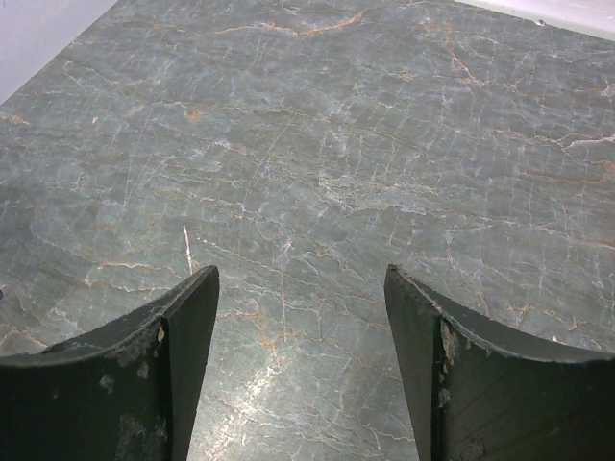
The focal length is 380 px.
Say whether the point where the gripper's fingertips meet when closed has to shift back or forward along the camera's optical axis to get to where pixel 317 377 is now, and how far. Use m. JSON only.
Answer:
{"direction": "forward", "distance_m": 0.121}

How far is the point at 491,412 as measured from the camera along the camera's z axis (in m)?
0.066

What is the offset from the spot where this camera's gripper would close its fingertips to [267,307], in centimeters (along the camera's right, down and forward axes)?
(-2.8, 4.3, 15.0)

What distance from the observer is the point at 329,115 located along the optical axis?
0.370 metres

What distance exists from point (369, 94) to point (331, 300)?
210 millimetres

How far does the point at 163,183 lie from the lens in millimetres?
371

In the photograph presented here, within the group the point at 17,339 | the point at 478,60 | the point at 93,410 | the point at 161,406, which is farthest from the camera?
the point at 478,60

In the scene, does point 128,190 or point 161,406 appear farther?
point 128,190

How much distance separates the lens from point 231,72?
1.382 feet

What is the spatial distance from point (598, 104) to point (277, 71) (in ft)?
0.999

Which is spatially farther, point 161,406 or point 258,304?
point 258,304

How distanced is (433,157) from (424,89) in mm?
79

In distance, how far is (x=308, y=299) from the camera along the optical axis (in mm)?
296

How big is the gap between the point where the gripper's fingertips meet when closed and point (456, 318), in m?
0.069

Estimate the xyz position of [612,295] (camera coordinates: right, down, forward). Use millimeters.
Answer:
(213, 45, 258)

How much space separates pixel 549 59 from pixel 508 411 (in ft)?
1.314

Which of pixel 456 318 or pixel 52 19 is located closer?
pixel 456 318

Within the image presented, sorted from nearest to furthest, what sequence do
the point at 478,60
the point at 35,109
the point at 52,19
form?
the point at 478,60, the point at 35,109, the point at 52,19

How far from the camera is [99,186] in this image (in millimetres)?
385

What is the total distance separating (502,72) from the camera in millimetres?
355

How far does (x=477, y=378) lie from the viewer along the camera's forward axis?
7.2 centimetres

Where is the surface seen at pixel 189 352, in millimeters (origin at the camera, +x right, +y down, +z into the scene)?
(-35, 36, 111)

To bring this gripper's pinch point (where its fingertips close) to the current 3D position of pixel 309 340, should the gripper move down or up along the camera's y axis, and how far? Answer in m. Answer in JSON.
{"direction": "down", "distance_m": 0.064}

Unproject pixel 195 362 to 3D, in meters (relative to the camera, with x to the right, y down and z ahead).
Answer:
(-0.034, 0.041, 0.117)

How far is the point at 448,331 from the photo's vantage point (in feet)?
0.283

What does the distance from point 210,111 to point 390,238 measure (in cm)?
23.7

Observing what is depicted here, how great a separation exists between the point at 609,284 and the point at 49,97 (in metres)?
0.606
